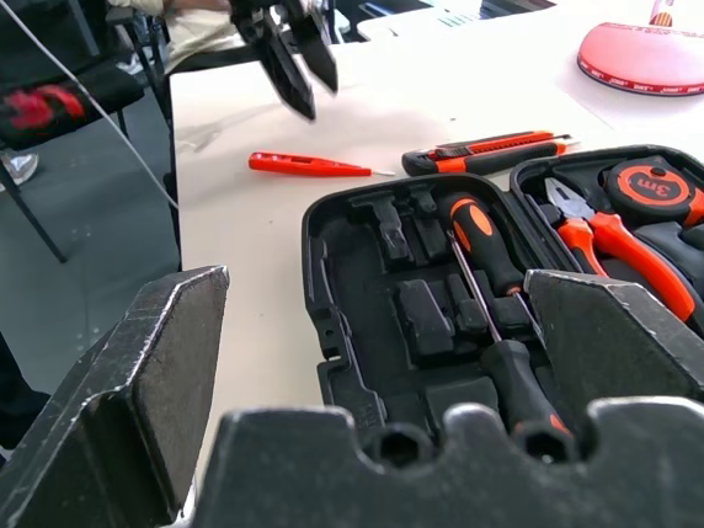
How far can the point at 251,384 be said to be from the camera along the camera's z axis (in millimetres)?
258

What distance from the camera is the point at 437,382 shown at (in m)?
0.247

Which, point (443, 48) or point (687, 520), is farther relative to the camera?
point (443, 48)

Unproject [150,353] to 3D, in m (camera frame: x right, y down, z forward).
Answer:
(-0.026, 0.012, 0.062)

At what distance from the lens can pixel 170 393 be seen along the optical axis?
0.067 metres

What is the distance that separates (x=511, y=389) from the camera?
0.745 feet

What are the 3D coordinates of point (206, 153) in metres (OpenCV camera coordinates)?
(-0.129, -0.099, 0.433)

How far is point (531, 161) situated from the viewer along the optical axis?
13.92 inches

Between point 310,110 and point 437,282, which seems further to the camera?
point 310,110

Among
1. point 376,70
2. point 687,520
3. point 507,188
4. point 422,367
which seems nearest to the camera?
point 687,520

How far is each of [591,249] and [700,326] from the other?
69 millimetres

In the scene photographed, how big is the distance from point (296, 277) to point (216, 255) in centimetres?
6.3

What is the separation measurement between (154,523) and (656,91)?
555mm

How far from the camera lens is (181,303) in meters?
0.075

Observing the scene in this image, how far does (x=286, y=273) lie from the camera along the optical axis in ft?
1.030

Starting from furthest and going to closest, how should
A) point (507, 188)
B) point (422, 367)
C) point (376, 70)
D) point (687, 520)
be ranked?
point (376, 70)
point (507, 188)
point (422, 367)
point (687, 520)

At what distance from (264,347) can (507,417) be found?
13.2cm

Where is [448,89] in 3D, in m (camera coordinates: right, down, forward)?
(0.098, -0.178, 0.499)

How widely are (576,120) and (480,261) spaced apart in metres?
0.231

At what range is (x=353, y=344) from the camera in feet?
0.879

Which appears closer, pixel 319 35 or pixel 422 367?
pixel 422 367

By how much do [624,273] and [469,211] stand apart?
9.8 centimetres

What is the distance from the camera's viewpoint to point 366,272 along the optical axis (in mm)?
311
